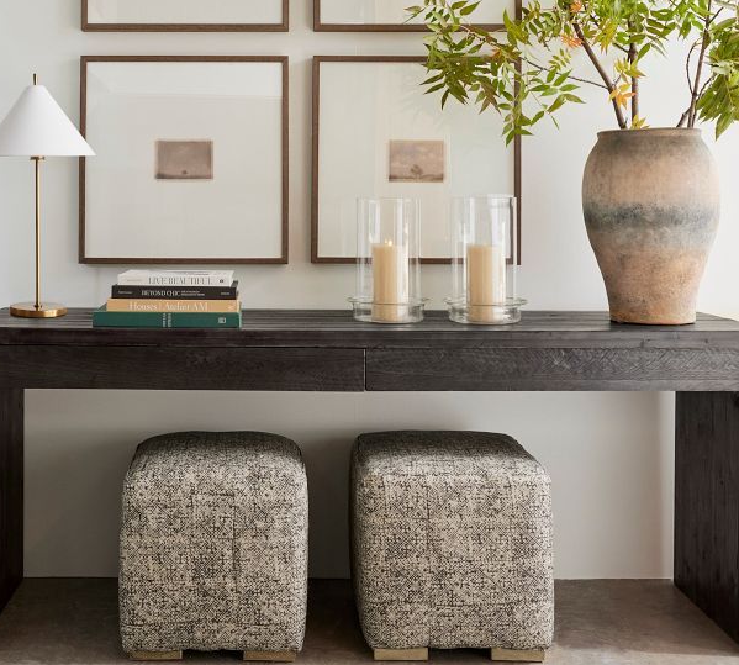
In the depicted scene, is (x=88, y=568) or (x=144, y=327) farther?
(x=88, y=568)

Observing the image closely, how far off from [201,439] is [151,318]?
1.15 feet

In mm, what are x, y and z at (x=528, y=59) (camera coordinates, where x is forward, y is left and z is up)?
(2553, -413, 708)

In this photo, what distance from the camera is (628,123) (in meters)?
2.58

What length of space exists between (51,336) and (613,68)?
61.1 inches

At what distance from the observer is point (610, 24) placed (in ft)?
7.20

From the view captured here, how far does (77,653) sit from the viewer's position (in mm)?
2186

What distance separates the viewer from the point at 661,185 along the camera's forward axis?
86.1 inches

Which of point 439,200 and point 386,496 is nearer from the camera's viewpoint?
point 386,496

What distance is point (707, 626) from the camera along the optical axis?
2.38 m

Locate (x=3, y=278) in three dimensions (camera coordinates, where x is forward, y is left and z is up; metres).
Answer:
(2.60, 0.96, 0.14)

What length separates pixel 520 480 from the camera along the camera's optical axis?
213 cm

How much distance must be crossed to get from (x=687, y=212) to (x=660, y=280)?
0.53ft

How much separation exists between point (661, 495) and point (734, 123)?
1.00 metres

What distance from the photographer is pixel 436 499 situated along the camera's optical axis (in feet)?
6.92

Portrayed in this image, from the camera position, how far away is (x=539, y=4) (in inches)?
97.7

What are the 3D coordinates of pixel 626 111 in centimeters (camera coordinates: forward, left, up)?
(259, -67, 58)

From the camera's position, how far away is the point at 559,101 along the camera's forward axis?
234 cm

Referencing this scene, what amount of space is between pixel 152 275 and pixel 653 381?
1122mm

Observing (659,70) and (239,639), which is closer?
(239,639)

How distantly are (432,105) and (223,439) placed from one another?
39.7 inches
